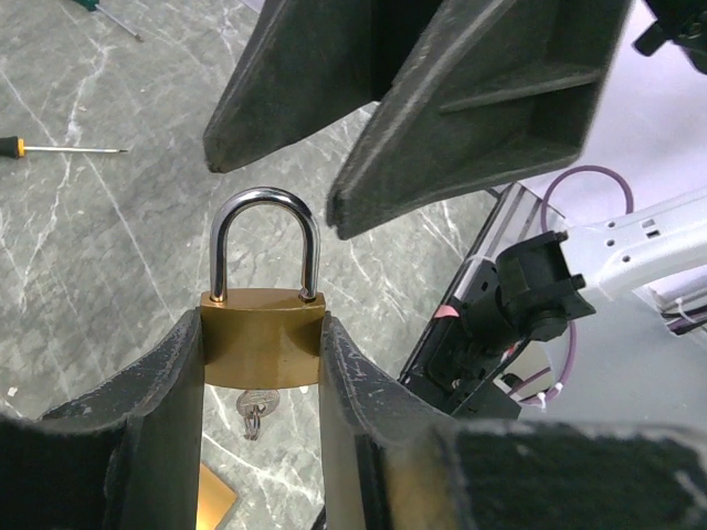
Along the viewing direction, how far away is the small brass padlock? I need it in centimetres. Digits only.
13.9

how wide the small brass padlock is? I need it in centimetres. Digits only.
3.1

